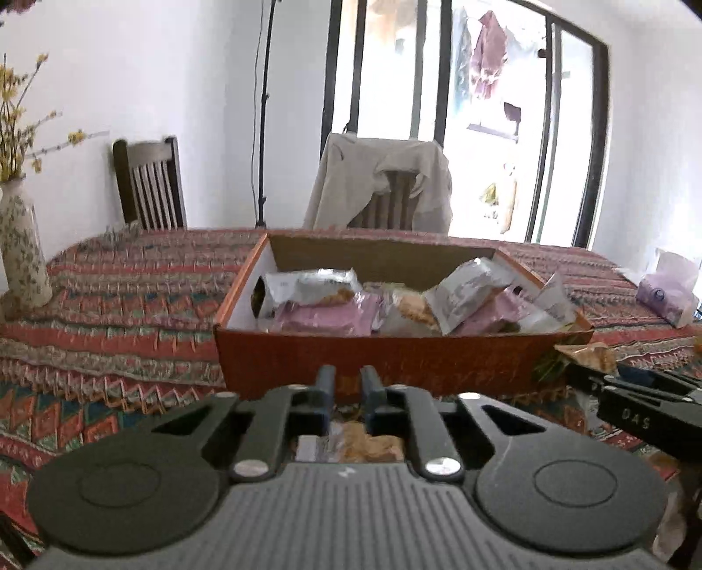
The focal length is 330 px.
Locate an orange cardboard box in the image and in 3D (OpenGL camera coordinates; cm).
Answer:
[395,355], at (3.3, -4.5, -22.7)

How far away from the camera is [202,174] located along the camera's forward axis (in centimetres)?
142.7

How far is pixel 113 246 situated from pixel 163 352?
1.425 feet

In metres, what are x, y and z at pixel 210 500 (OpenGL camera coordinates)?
(-0.024, -0.037, -0.046)

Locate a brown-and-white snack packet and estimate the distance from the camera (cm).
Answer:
[351,445], 19.7 cm

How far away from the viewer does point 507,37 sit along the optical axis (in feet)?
6.884

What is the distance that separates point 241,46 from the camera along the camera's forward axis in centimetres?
144.2

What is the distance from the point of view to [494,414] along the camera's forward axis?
0.081 m

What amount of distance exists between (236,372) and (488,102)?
3812 millimetres

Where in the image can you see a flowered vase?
(22, 245)

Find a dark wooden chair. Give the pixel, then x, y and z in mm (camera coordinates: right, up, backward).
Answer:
(149, 184), at (-618, 335, -846)

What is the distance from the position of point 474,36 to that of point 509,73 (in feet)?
1.678

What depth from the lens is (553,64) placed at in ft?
5.498

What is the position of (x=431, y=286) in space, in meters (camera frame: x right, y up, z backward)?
(0.118, 0.008, -0.455)

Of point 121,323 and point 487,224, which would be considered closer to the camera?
point 121,323

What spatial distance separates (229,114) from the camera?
161.9 centimetres

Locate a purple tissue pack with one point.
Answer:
(667, 289)

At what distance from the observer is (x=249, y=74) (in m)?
1.530

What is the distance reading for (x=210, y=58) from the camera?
3.991ft

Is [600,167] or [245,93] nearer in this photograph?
[245,93]

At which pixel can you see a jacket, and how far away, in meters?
(346,179), 1.183 meters

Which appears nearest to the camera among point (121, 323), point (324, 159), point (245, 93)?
point (121, 323)

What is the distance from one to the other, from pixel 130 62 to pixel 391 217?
108.5 centimetres
